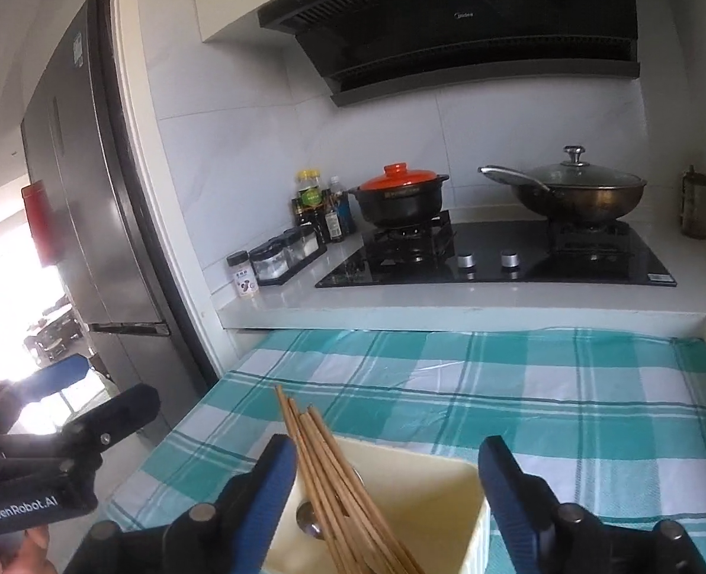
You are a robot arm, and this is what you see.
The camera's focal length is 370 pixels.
Input: Please tell me whether the point at (269, 362) or the point at (118, 312) is farther from the camera.
1: the point at (269, 362)
2: the point at (118, 312)
Output: 2
Input: depth check: the point at (234, 187) vs the point at (183, 260), which is farther
1: the point at (234, 187)
2: the point at (183, 260)
Output: 1
Input: Which one is deeper in the image, the point at (437, 64) or the point at (167, 405)?
1: the point at (437, 64)
2: the point at (167, 405)
Output: 2
Input: Range to the point at (310, 375)?
1: 29.5 centimeters
2: 60.3 centimeters
Output: 2
Input: Please determine how far apart the point at (437, 64) and the point at (310, 375) are.
1: 86.2 centimeters
2: 52.3 centimeters
Output: 1
Input: Report the point-to-point distance between the point at (269, 362) and the point at (167, 405).
1: 18.3 centimeters
2: 48.5 centimeters
3: 29.8 centimeters
4: 79.0 centimeters
Output: 4
